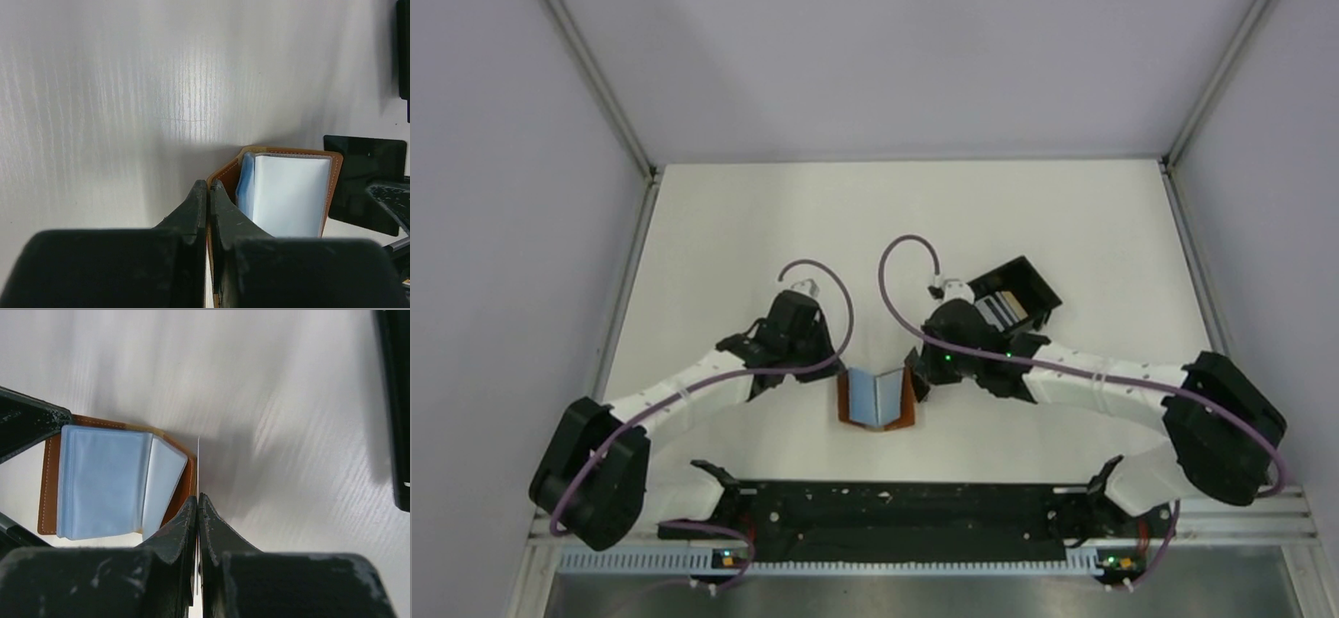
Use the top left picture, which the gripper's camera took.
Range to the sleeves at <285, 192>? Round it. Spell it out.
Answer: Nineteen centimetres
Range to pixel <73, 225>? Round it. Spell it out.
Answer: Sixteen centimetres
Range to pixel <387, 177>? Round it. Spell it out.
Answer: Seventeen centimetres
